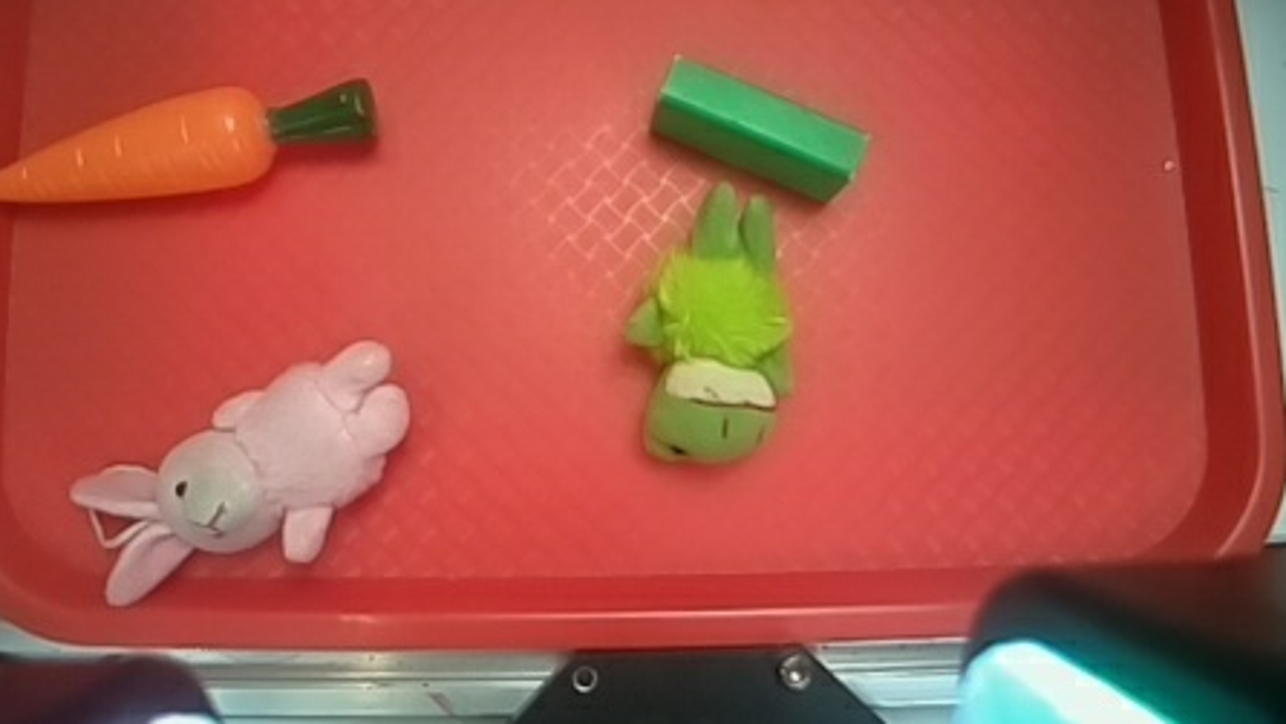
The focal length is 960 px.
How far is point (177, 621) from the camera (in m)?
0.270
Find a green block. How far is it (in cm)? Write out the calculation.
Location: (759, 128)
Edge pixels: (662, 92), (853, 173)
Apparent size = sqrt((853 - 662)^2 + (173 - 92)^2) = 207 px
Actual size: about 6.1 cm
Depth = focal length * actual size / apparent size = 960 * 6.1 / 207 = 28.3 cm
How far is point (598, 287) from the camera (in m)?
0.290
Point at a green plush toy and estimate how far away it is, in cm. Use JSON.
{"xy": [713, 338], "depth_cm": 26.0}
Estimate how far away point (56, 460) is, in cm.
28.4
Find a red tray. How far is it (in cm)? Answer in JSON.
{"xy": [1007, 462], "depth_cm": 28.7}
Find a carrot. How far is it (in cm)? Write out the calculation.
Location: (142, 148)
Edge pixels: (168, 99), (184, 195)
Apparent size = sqrt((184 - 168)^2 + (195 - 99)^2) = 97 px
Actual size: about 2.8 cm
Depth = focal length * actual size / apparent size = 960 * 2.8 / 97 = 27.7 cm
